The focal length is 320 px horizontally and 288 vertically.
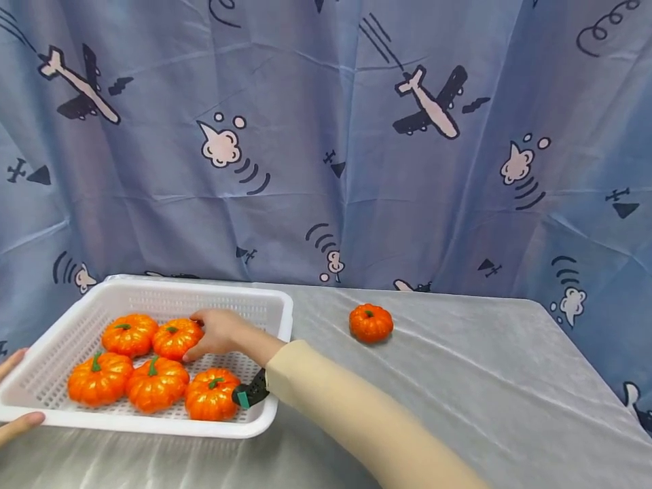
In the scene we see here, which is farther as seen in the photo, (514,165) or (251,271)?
(251,271)

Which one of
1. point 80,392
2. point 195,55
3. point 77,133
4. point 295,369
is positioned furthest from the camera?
point 77,133

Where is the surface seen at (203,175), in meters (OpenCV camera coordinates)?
(-0.237, -0.148, 0.624)

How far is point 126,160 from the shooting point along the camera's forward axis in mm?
599

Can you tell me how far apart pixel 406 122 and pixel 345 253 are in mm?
304

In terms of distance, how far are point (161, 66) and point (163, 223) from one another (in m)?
0.315

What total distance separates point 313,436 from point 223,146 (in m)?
0.558

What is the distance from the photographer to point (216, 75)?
1.790ft

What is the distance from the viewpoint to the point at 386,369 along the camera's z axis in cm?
57.3

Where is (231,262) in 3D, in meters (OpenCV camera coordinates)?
(-0.211, 0.045, 0.721)

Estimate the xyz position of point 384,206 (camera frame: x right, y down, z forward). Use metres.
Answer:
(0.121, -0.087, 0.673)

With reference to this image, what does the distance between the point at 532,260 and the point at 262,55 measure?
2.381 ft

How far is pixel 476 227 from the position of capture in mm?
686

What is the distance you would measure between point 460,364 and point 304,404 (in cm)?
36.8

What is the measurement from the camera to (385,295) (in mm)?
759

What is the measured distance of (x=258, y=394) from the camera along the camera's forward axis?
402 millimetres

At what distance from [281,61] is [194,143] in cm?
21.9

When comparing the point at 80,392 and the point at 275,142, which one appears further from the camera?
the point at 275,142

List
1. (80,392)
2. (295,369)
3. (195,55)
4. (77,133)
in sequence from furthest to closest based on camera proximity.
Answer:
1. (77,133)
2. (195,55)
3. (80,392)
4. (295,369)

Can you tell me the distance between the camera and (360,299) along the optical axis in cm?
74.2

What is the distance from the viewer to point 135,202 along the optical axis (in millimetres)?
639

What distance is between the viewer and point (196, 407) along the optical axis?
44.2 centimetres

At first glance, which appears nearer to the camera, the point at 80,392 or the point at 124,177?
the point at 80,392
